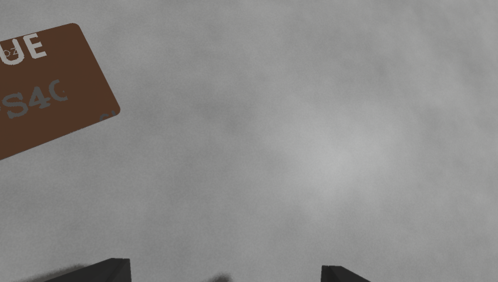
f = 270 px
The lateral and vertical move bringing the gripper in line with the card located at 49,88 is 8.7 cm to the left and 6.9 cm up.
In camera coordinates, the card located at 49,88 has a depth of 12.9 cm.
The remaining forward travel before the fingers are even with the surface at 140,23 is 7.0 cm.
